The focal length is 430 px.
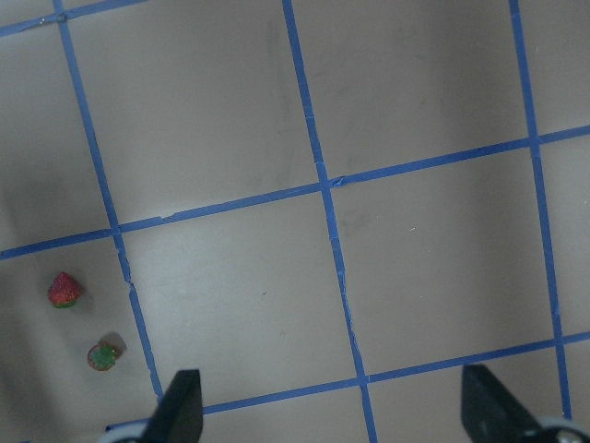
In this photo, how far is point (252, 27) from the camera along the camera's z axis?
17.98 inches

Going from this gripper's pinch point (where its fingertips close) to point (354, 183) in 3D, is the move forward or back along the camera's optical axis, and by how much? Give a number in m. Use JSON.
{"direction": "forward", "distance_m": 0.319}

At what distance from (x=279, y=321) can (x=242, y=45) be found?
0.31m

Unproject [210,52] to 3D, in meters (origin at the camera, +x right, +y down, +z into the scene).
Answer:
(-0.092, -0.184, 0.461)

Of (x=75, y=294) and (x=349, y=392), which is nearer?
(x=75, y=294)

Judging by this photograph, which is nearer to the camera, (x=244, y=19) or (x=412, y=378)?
(x=244, y=19)

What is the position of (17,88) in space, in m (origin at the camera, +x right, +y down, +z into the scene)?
(-0.307, -0.148, 0.468)

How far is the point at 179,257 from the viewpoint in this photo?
494mm

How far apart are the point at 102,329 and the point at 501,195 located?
48.7 cm

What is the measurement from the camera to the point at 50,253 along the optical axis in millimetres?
495

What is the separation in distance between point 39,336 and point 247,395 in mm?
259

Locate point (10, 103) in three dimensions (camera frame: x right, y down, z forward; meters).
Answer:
(-0.316, -0.131, 0.470)

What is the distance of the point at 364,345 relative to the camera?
0.51m

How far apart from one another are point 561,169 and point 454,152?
0.12 metres

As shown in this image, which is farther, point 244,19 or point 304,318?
point 304,318

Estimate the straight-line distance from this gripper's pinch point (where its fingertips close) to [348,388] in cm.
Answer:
38.5

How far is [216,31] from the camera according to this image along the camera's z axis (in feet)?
1.50

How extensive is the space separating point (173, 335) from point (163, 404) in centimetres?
40.9

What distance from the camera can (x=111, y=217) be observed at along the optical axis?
48.8 centimetres

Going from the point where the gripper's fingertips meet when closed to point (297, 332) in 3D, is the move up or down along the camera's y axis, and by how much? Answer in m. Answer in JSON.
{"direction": "down", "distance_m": 0.072}

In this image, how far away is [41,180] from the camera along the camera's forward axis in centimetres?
48.2

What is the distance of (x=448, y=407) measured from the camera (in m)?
0.52

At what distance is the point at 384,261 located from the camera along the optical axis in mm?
492

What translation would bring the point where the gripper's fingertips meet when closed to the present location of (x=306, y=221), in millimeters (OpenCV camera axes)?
(-1, -60, 326)

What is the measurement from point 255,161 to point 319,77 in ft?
0.37
